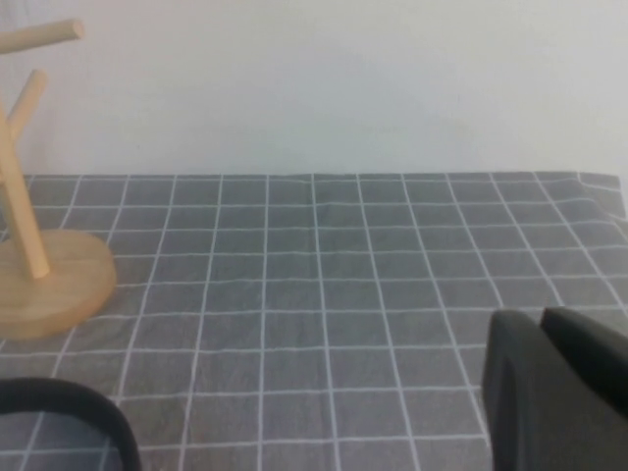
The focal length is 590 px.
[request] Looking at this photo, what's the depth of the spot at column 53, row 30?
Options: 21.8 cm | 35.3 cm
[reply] 35.3 cm
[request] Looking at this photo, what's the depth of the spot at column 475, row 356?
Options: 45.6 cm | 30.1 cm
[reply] 45.6 cm
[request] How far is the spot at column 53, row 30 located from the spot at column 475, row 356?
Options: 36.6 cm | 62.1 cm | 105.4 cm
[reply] 36.6 cm
